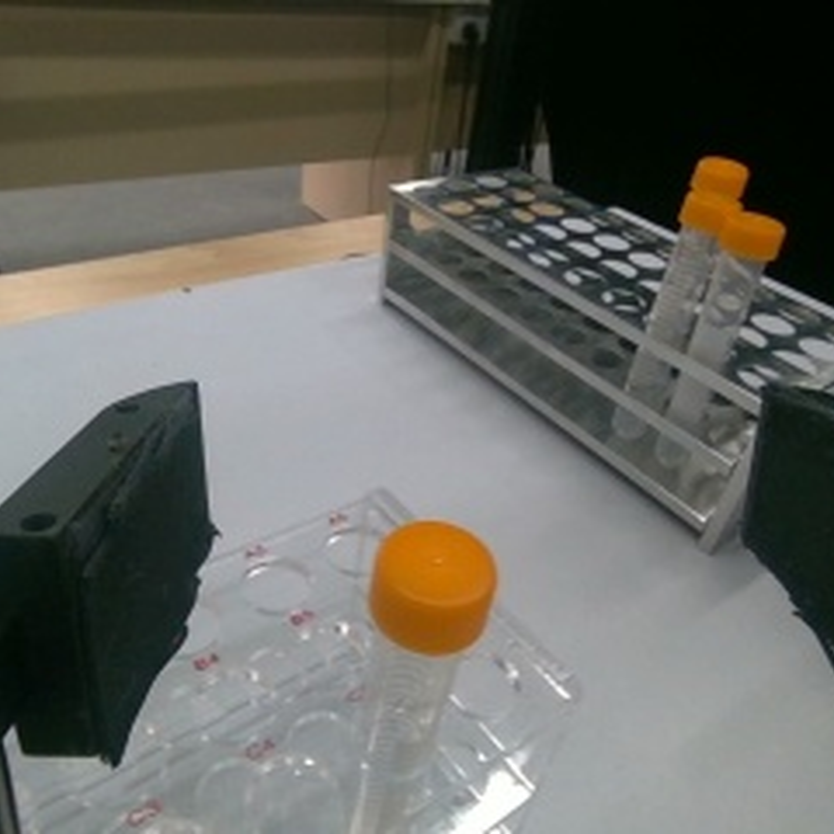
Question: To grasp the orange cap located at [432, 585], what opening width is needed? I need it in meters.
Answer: Roughly 0.020 meters

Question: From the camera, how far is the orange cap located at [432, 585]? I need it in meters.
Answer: Roughly 0.121 meters

